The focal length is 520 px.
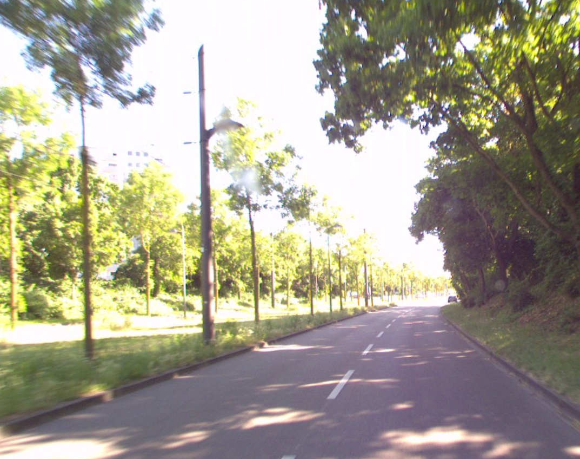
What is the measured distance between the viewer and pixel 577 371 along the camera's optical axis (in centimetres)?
717

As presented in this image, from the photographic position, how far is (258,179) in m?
19.7

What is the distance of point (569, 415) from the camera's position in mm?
5868

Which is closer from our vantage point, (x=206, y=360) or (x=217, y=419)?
(x=217, y=419)

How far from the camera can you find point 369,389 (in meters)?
8.30

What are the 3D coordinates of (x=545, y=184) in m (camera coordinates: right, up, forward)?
(7.36, 1.32, 14.15)

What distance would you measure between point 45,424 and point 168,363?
4097mm

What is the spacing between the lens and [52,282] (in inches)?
1829

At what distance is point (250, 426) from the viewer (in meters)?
6.30

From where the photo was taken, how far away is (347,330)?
23.8m

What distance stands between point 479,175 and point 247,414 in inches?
418

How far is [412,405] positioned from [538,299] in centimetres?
1371

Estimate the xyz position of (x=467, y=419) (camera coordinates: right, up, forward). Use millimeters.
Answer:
(2170, -2266, 5886)

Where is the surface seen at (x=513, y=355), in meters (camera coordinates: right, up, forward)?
(4.76, -2.62, 10.24)

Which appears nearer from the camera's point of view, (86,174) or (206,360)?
(86,174)

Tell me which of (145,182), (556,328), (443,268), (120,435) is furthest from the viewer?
(443,268)

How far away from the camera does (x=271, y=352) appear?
14738mm

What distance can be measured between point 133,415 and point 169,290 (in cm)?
5467

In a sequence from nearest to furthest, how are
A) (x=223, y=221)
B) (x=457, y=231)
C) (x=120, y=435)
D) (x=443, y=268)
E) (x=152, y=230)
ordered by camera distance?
(x=120, y=435) → (x=457, y=231) → (x=152, y=230) → (x=223, y=221) → (x=443, y=268)

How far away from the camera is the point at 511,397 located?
7127 mm

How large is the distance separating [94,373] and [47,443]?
3.25 metres

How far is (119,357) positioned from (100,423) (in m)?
3.98

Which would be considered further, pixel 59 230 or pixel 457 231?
pixel 59 230
